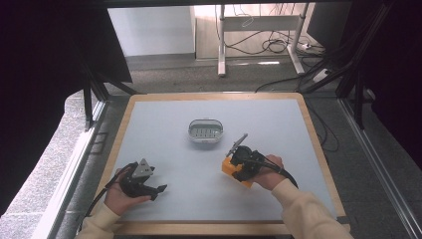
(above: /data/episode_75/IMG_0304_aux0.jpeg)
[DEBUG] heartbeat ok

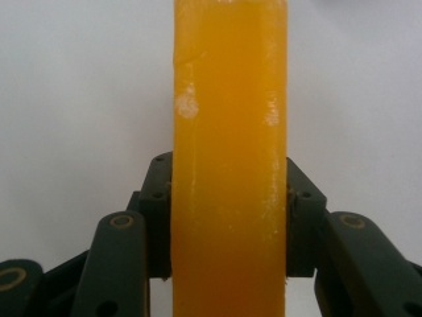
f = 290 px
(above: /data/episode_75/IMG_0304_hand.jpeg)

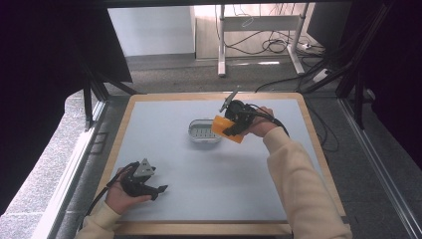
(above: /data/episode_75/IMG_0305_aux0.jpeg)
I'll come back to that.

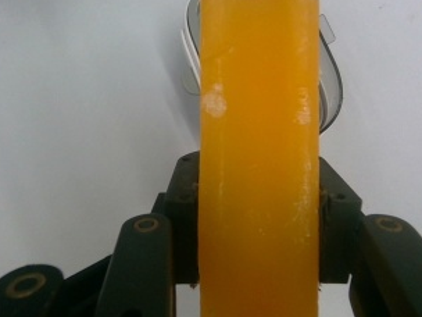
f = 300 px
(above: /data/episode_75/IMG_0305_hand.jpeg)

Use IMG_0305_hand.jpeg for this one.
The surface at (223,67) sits 0.076 metres from the camera.
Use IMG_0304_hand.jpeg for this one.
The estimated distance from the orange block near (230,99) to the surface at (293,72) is 0.119 metres.
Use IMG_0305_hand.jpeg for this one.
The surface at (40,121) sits 0.234 metres from the camera.
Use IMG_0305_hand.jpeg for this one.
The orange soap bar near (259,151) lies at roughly 0.074 metres from the camera.
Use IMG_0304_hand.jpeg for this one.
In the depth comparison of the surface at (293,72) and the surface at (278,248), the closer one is the surface at (278,248).
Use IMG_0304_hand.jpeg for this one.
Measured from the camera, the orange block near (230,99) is 0.074 metres away.
